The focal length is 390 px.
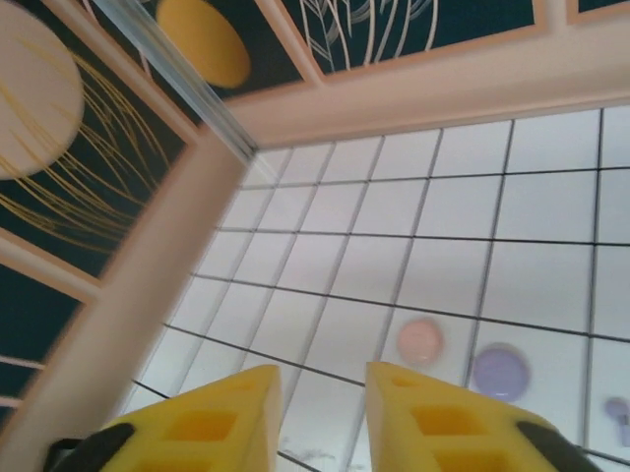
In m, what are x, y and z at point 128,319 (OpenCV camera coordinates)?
(-0.332, 0.141, 0.690)

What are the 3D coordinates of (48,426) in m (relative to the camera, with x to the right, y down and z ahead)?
(-0.413, 0.289, 0.598)

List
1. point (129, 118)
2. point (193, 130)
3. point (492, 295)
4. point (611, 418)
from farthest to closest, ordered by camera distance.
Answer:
1. point (193, 130)
2. point (129, 118)
3. point (492, 295)
4. point (611, 418)

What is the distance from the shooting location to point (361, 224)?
1.890ft

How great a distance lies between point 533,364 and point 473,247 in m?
0.148

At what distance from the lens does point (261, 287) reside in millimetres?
611

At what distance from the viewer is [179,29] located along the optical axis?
26.28 inches

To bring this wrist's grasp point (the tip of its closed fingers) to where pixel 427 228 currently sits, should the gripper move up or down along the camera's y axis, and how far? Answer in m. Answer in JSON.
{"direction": "up", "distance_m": 0.050}

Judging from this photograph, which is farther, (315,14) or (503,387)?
(315,14)

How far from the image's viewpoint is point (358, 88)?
0.639 meters

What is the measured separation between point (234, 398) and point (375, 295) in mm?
438

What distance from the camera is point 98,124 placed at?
0.644m

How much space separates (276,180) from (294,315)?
302 millimetres

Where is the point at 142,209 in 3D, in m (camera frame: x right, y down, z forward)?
(-0.316, -0.055, 0.709)

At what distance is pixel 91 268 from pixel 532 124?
2.319 ft

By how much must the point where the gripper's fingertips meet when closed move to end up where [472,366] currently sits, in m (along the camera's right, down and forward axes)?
(0.159, 0.095, 0.302)

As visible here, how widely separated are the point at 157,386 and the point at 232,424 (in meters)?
0.620

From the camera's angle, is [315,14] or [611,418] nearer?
[611,418]

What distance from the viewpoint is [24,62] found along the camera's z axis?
0.559m

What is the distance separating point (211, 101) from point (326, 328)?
0.539 metres

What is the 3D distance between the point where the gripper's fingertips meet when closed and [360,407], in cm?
37.2

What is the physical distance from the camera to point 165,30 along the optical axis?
0.684 meters

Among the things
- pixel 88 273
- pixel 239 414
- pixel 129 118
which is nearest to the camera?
pixel 239 414

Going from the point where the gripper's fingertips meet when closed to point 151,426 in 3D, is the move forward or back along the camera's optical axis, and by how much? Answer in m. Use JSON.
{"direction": "back", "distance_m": 0.029}

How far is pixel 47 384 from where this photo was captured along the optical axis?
1.956 feet

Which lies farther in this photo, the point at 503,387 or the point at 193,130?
the point at 193,130

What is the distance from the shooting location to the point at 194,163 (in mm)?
793
